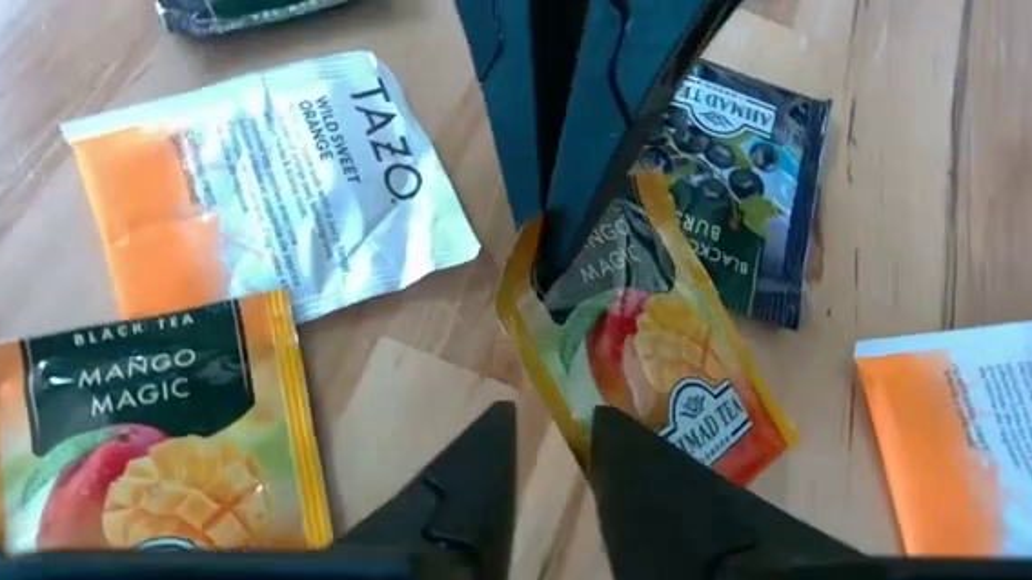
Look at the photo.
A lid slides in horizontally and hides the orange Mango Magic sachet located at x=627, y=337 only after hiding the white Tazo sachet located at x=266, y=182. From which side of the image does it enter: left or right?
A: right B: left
B
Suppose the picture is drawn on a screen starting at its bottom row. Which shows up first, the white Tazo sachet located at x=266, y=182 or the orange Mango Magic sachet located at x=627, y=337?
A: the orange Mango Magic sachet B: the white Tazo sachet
A
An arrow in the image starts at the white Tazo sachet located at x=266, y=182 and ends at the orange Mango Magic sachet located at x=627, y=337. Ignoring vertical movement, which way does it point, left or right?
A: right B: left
A
